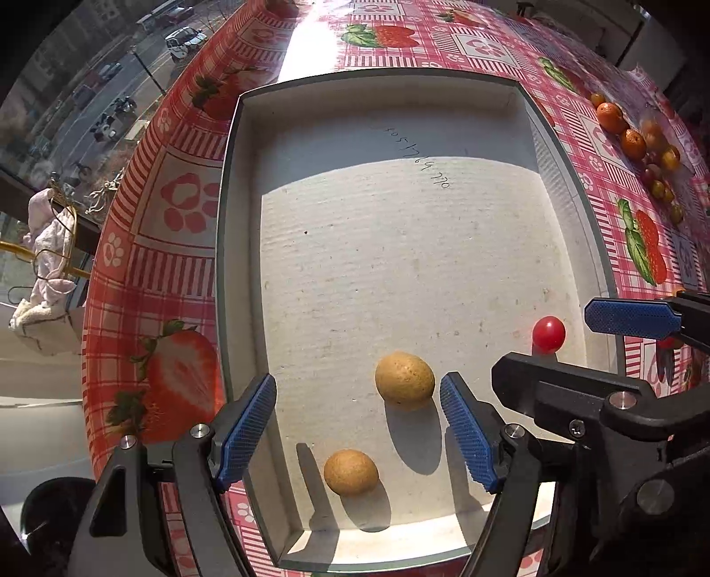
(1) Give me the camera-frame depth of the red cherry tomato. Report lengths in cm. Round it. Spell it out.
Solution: twelve centimetres
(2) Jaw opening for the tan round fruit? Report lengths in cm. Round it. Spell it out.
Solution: three centimetres
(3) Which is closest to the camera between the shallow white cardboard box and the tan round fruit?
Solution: the tan round fruit
